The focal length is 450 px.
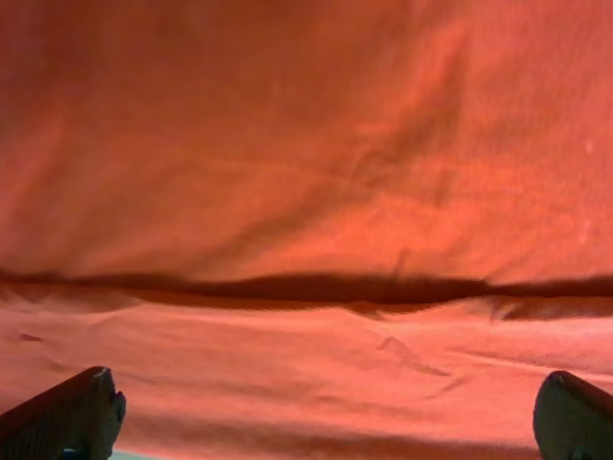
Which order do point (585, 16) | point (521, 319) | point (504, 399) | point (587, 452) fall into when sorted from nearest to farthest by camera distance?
point (587, 452)
point (585, 16)
point (521, 319)
point (504, 399)

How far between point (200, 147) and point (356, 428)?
0.142m

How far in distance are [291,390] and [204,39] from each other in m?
0.153

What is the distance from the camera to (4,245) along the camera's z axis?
0.224 meters

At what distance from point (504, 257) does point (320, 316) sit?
0.075 metres

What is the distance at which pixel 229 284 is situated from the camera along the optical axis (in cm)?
19.8

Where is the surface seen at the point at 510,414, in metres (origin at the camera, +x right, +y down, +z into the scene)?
(0.085, 0.077, 0.184)

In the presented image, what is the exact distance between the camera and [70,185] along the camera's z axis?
20.2 centimetres

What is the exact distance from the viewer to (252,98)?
16.8 cm

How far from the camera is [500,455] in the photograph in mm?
190

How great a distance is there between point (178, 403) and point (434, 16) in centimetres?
20.8

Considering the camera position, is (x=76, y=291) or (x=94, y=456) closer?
(x=94, y=456)

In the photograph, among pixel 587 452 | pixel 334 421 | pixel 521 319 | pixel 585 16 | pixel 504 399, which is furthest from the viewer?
pixel 334 421

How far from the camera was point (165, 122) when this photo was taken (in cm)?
18.0

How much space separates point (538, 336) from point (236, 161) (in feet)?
0.434

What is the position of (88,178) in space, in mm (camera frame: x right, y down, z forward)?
(-93, -22, 199)

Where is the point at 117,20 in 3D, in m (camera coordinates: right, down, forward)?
(-0.070, -0.078, 0.170)

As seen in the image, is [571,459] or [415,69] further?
[415,69]

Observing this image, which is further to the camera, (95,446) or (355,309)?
(355,309)

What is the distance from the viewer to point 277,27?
0.156 metres

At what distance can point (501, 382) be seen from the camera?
0.179 metres

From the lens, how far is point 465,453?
0.195m

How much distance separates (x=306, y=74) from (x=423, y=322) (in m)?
0.100
